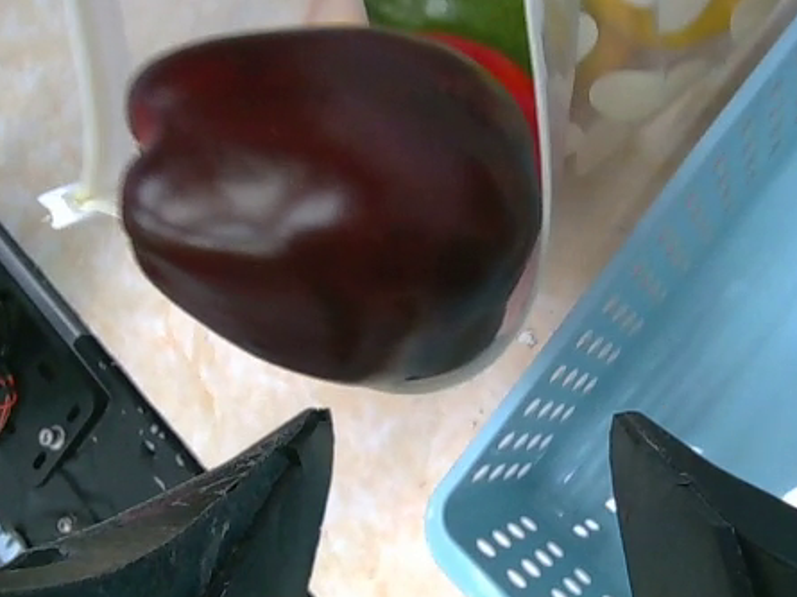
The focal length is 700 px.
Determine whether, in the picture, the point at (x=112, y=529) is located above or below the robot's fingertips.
Below.
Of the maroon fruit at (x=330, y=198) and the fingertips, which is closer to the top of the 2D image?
The maroon fruit at (x=330, y=198).
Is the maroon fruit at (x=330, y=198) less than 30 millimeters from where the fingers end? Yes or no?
No.
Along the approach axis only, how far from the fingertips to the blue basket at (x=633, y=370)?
98 millimeters.
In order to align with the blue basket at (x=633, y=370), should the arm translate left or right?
Right.
